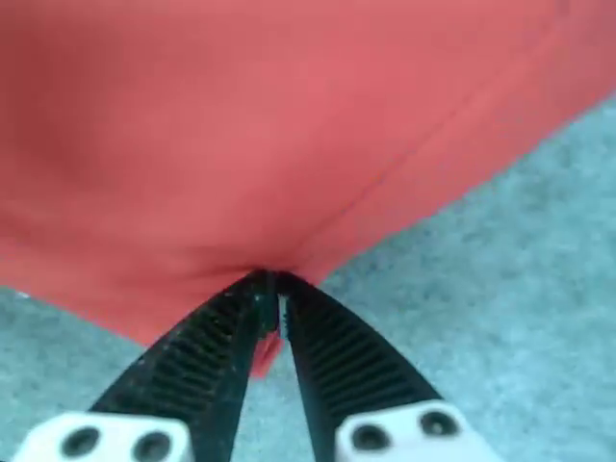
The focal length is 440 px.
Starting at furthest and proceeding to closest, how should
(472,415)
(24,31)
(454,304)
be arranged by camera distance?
(472,415)
(454,304)
(24,31)

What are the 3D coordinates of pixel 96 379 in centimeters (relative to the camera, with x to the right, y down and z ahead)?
(-7.2, 5.4, 15.4)

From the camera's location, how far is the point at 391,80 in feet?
0.32

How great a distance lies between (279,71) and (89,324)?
0.332 feet

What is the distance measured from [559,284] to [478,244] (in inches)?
1.06

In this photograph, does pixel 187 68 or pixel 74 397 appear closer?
pixel 187 68

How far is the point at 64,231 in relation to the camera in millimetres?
122

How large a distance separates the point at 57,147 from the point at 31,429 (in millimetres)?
127

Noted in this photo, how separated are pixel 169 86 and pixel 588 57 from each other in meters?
0.09

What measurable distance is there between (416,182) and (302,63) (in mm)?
40

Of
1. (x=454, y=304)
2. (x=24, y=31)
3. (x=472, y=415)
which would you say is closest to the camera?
(x=24, y=31)

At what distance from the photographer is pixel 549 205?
10.9cm

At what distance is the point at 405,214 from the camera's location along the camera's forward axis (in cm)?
11.3

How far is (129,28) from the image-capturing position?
9.2 cm

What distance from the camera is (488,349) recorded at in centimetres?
13.6

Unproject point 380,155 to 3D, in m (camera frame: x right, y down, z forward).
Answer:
(0.019, -0.017, 0.105)

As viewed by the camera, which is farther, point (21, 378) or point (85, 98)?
point (21, 378)

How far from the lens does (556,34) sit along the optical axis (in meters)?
0.09

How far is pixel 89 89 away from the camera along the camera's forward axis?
3.93 inches

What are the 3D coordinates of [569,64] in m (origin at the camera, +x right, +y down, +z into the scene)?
(0.056, -0.034, 0.092)

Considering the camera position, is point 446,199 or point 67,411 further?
point 67,411

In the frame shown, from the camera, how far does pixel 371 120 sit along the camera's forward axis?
0.10 m

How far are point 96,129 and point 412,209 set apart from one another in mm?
80
